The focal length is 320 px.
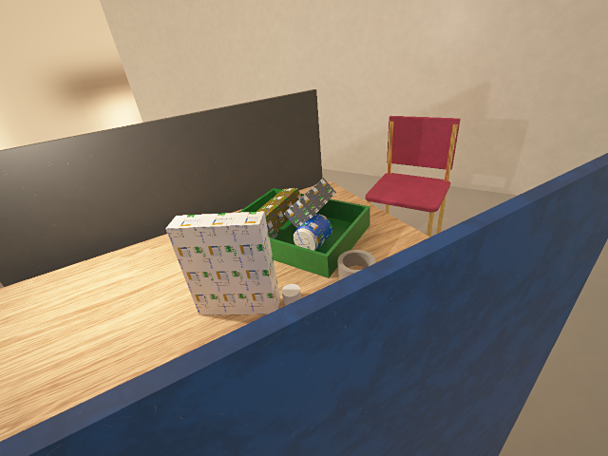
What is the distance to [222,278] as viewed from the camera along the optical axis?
2.391ft

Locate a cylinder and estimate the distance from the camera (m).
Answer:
(291, 294), 0.788 m

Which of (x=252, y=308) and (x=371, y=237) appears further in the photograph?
(x=371, y=237)

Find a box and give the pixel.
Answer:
(226, 262)

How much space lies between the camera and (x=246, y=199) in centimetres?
135.4

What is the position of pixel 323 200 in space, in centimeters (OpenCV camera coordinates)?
(6.2, -8.6, 100.0)

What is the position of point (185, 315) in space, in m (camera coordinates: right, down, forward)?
(-0.302, 0.224, 0.806)

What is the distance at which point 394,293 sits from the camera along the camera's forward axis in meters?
0.311

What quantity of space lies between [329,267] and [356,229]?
0.606 feet

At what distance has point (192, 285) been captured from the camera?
0.747 m

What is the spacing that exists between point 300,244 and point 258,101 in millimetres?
607

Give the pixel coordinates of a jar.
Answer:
[313, 233]

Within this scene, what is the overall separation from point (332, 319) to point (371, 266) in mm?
65

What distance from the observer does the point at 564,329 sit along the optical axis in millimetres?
1561

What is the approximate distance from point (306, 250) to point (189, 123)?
64.5 centimetres

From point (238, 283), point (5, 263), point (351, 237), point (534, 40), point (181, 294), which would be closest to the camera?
point (238, 283)

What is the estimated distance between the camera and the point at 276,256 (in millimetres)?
949

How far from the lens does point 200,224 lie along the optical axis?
663 mm

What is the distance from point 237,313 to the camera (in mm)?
787

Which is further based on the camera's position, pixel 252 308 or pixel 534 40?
pixel 534 40
